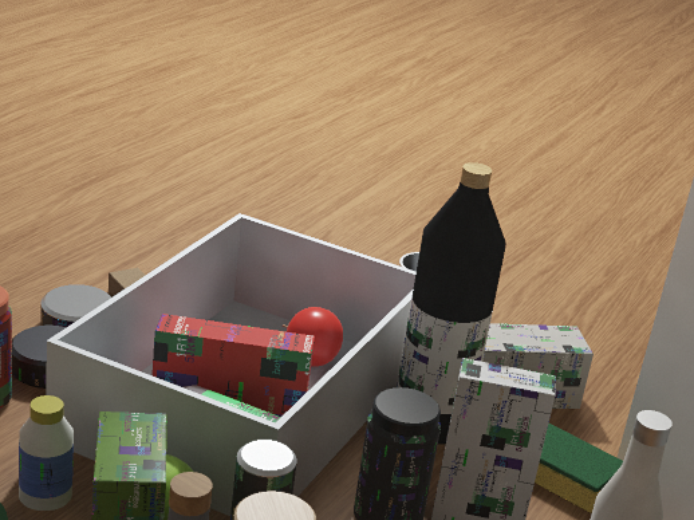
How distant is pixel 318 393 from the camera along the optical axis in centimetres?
128.0

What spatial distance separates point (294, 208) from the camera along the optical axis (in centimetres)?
193.1

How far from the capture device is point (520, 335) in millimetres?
1514

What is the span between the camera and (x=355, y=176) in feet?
6.781

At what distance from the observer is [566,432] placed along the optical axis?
4.669 feet

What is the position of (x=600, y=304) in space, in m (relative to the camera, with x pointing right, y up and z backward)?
(0.347, -0.061, -1.779)

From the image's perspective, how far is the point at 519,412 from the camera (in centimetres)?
122.3

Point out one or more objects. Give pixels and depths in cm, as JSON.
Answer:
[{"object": "bottle", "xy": [46, 456], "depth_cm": 122.3}]

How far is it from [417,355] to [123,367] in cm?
31.7

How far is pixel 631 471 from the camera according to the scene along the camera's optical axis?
1105 millimetres

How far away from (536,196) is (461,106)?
388mm

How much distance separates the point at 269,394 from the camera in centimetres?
140.0

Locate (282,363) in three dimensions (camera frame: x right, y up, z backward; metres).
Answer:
(-0.069, -0.110, -1.382)
